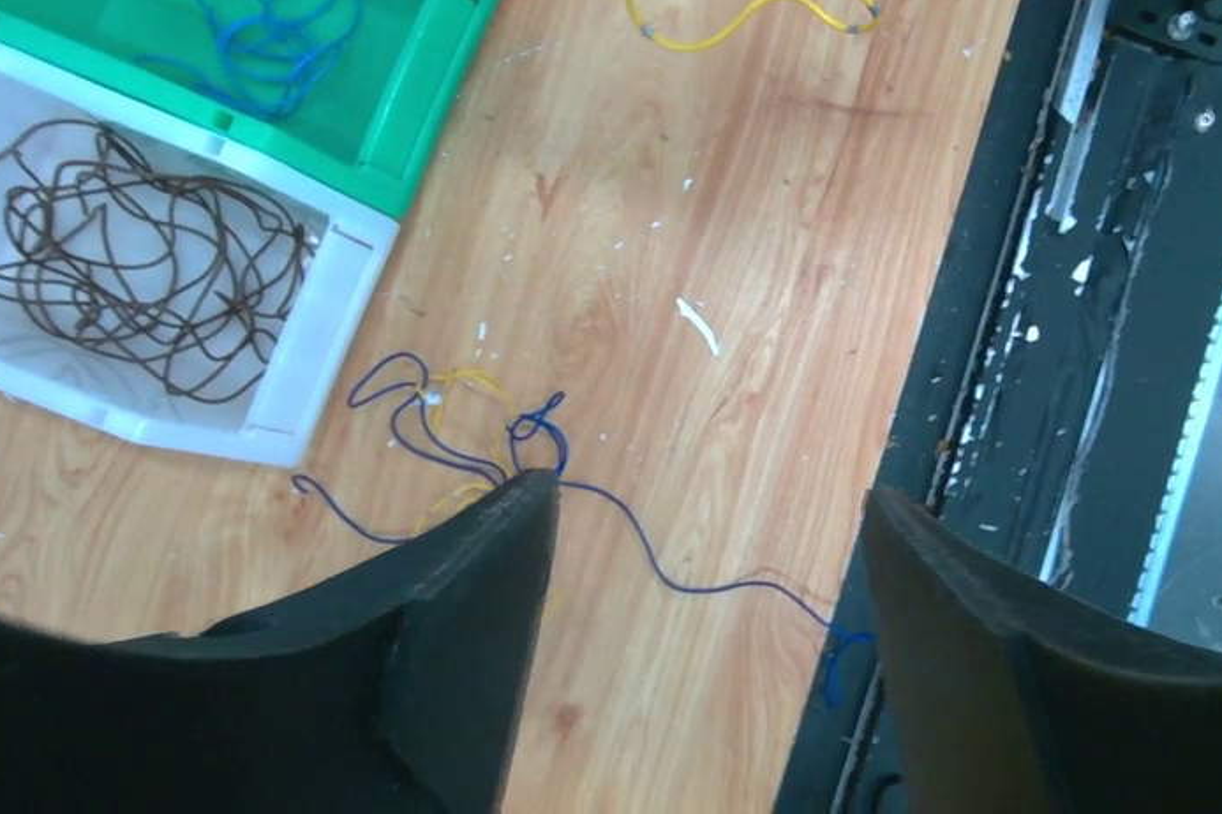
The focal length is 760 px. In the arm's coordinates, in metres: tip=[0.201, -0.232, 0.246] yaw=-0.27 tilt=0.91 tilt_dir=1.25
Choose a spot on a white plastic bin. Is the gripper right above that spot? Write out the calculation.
White plastic bin: pixel (7, 355)
Spot straight below the gripper: (679, 450)
Gap right in the picture ≈ -0.260 m
Gap up in the picture ≈ 0.035 m
Picture right, in the arm's axes = (cos(yaw), sin(yaw)) = (cos(-0.27), sin(-0.27)) = (0.964, -0.267)
Picture up, in the arm's axes = (-sin(yaw), cos(yaw)) = (0.267, 0.964)
Move = gap right × picture right + gap up × picture up = -0.260 × (0.964, -0.267) + 0.035 × (0.267, 0.964) = (-0.241, 0.103) m
Goal = tip + move = (0.201, -0.232) + (-0.241, 0.103) = (-0.040, -0.129) m
Distance to move = √((-0.241)² + 0.103²) = 0.262 m
Lined up (within 0.02 m)? 0.262 ≥ 0.02, so no
